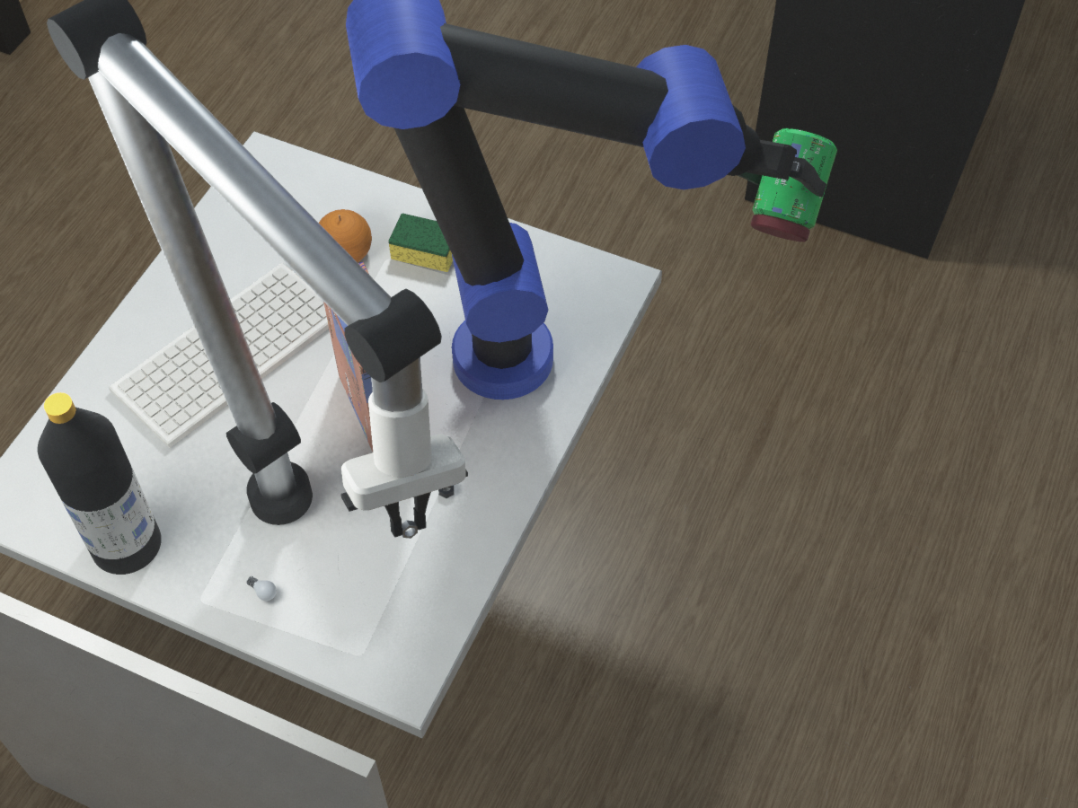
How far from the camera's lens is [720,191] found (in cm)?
304.3

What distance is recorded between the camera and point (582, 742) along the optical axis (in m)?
2.380

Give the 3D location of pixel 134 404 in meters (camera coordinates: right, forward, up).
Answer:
(-0.535, 1.963, -0.001)

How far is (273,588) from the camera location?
1.803m

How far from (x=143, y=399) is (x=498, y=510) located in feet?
1.636

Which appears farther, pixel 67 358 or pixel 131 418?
pixel 67 358

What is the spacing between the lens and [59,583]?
2548 mm

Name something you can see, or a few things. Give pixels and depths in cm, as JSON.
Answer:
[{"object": "jar", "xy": [791, 197], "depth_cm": 179.7}, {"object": "bottle", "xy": [98, 487], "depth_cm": 167.5}]

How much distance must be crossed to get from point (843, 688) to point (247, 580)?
1.084 metres

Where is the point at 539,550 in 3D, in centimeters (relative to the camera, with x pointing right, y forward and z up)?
(0.1, 257.7, -25.5)

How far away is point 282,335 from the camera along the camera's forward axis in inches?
79.75

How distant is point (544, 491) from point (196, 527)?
0.443m

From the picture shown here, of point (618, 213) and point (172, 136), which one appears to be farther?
point (618, 213)

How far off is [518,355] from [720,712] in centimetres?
79.3

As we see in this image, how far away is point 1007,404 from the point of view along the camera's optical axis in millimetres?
2742

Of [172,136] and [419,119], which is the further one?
[419,119]

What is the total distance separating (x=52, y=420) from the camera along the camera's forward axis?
1.607 meters

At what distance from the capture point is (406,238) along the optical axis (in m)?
2.087
